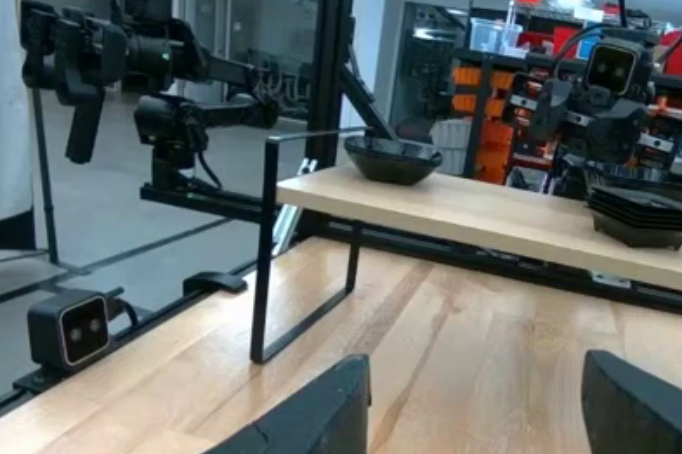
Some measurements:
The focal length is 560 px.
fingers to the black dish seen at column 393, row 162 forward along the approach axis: 14.8 in.
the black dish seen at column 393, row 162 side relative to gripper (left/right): Left.
